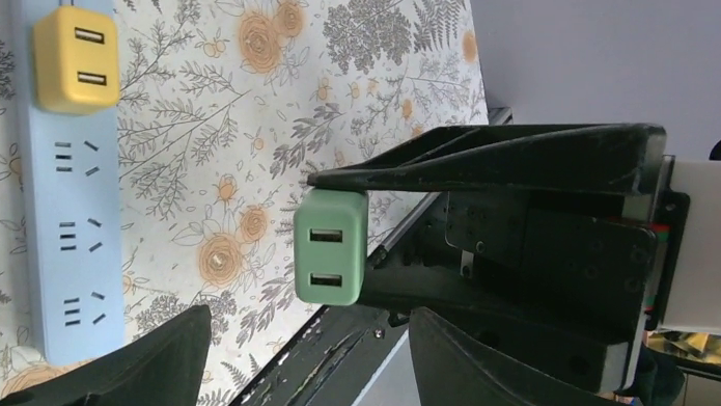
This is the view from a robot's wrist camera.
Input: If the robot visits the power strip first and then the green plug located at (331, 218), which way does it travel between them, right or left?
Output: right
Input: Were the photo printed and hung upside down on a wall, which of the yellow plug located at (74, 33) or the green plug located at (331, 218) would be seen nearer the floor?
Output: the yellow plug
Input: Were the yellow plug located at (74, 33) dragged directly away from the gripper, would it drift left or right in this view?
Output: left
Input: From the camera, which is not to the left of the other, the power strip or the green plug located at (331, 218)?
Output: the green plug
